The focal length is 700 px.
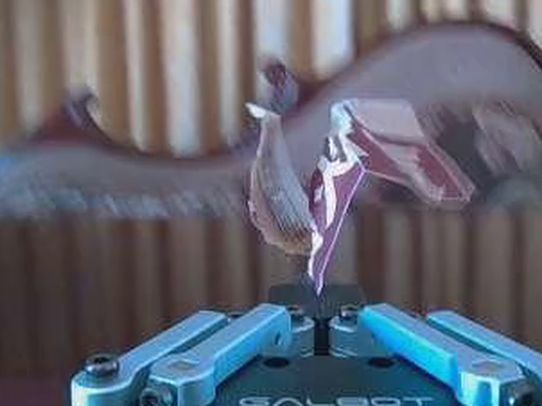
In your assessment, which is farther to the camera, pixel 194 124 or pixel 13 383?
pixel 194 124

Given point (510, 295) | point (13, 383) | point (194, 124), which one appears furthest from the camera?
point (194, 124)

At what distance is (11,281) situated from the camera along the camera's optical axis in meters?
0.632

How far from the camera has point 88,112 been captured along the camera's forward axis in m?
2.057

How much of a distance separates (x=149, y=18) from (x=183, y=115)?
37.4 centimetres

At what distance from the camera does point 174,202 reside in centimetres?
181.1

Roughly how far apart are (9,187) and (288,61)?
1.054 m

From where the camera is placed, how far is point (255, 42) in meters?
2.499

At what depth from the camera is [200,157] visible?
2.041 m

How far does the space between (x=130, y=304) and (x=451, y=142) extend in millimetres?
1248

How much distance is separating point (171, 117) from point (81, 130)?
576mm

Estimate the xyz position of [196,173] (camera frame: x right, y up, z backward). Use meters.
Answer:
(-0.209, 0.087, -1.988)

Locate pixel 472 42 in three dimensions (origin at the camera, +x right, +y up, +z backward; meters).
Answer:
(0.555, 0.443, -1.892)

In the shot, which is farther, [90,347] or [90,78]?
[90,78]

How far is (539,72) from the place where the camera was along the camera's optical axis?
1891mm

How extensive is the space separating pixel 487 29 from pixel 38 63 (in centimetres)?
161.7

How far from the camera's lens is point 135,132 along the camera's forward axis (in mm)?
2593

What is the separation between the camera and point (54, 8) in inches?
99.61

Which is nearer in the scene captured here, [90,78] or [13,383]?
[13,383]

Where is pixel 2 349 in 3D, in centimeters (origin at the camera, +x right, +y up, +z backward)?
(-18.4, -10.0, -49.6)

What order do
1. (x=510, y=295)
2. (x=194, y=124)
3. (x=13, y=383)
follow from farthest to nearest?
(x=194, y=124) → (x=510, y=295) → (x=13, y=383)

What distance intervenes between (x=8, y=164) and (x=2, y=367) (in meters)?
1.679

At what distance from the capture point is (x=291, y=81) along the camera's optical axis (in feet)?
6.554
